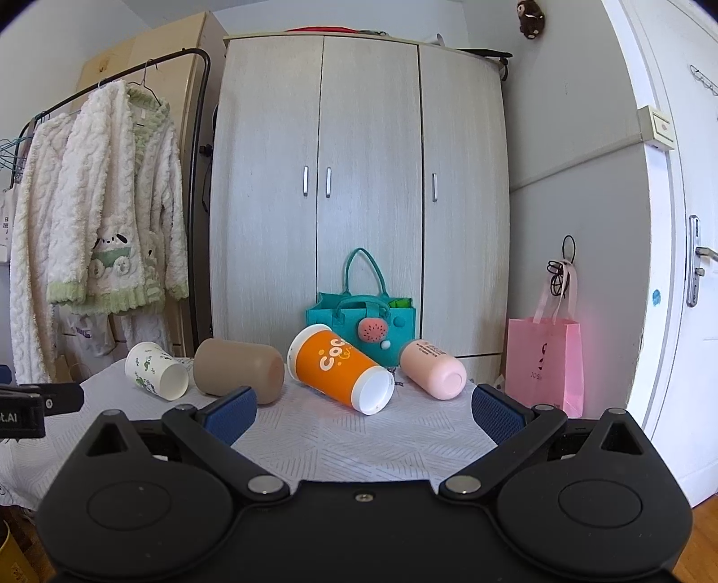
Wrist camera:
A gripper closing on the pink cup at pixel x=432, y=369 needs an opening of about 5.7 centimetres.
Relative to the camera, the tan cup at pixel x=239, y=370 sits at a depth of 37.8 centimetres.
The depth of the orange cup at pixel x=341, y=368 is 39.4 centimetres.
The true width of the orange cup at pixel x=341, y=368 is 7.0 centimetres.
